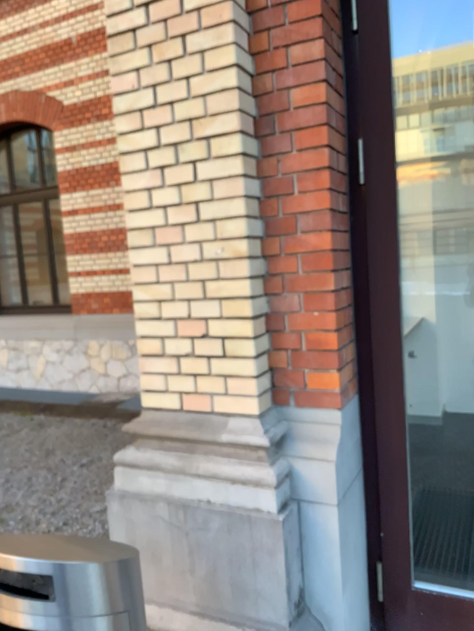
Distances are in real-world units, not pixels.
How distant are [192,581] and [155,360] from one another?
822mm

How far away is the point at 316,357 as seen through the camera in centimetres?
188

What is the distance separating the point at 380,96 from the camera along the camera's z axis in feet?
6.36

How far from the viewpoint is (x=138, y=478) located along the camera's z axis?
2.04 meters

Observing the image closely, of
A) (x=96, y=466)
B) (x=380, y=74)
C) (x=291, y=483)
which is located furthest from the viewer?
(x=96, y=466)

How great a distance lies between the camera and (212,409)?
195 cm

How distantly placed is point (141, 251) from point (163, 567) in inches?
46.9

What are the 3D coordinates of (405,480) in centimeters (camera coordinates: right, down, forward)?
(66, 67, 209)

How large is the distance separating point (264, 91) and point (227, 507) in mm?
1461

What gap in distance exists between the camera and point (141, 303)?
2061 millimetres

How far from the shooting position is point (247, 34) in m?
1.84

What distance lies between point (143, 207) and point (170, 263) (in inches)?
9.4

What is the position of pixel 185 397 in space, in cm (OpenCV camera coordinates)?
(-19, 33, 201)

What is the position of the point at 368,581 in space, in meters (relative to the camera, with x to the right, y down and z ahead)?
(0.53, 1.10, 2.14)

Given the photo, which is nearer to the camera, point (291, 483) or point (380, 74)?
point (291, 483)

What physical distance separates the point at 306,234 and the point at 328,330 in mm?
350

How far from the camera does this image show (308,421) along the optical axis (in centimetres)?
188

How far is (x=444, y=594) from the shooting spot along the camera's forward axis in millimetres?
2062

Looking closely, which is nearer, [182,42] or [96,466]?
[182,42]

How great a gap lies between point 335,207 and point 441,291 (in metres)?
3.09

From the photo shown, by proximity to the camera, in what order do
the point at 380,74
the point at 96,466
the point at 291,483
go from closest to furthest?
the point at 291,483
the point at 380,74
the point at 96,466

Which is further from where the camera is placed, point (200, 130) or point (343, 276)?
point (343, 276)

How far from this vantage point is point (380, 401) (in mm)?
2010
